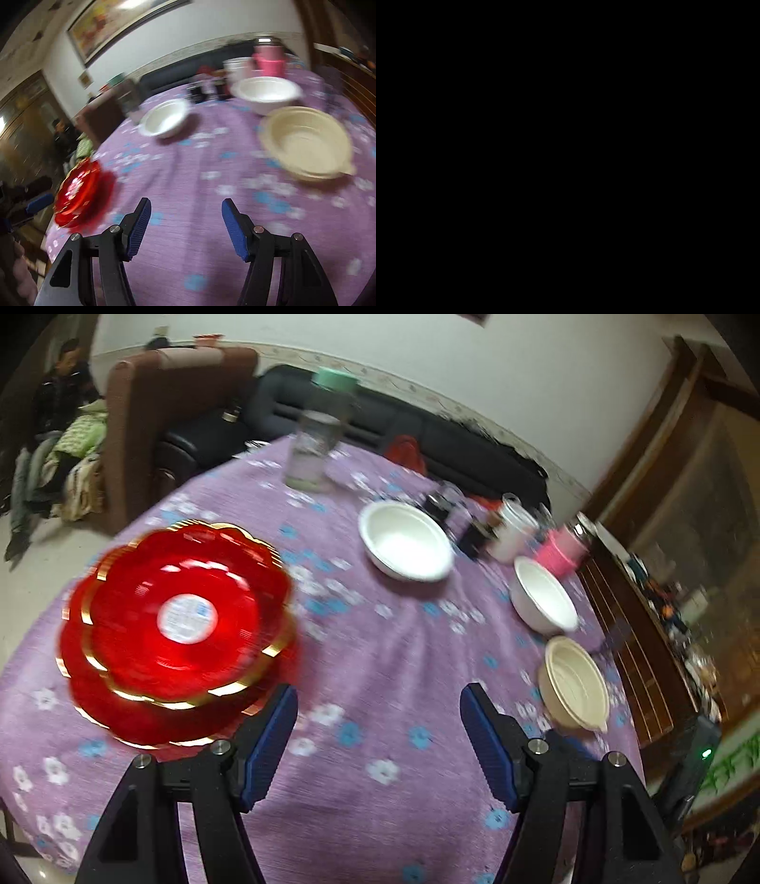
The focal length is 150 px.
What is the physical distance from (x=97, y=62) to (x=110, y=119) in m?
1.208

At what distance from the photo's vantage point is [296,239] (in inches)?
2.22

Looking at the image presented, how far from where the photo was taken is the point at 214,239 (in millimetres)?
152

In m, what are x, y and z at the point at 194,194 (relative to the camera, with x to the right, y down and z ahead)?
(0.013, 0.048, 0.210)

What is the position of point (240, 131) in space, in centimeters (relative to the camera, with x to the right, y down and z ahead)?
(10.9, -6.1, 26.7)

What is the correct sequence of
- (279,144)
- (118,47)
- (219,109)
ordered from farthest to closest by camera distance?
(118,47) > (219,109) > (279,144)

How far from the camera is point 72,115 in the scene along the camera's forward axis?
2.459m

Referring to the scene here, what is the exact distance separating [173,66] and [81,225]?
5.411 feet

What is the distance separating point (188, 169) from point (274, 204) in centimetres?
15.1

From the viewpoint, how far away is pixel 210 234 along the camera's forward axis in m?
0.159

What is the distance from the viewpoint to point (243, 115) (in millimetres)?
299

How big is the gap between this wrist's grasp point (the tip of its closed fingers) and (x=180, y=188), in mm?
99

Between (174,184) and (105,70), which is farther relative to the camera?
(105,70)

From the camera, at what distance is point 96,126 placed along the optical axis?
122.6 centimetres

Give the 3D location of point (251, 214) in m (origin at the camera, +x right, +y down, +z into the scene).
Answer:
(0.080, 0.063, 0.156)

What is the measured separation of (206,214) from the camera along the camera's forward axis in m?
0.180

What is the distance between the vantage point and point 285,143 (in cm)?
19.9

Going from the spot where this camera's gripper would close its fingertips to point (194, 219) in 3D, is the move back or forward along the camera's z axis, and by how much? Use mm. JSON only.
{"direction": "forward", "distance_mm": 52}

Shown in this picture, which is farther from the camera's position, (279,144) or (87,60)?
(87,60)

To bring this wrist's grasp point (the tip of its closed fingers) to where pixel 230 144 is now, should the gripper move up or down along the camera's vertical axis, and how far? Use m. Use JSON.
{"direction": "up", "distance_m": 0.070}

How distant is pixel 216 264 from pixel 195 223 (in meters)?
0.062

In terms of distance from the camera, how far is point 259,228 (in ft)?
0.237

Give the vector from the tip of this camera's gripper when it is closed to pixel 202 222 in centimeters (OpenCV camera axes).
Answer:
(2.0, 4.1, 4.4)

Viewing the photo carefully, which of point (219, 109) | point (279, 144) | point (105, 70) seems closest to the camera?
point (279, 144)

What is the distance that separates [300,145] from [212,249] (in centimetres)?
21.0

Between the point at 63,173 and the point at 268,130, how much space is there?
135.59 inches
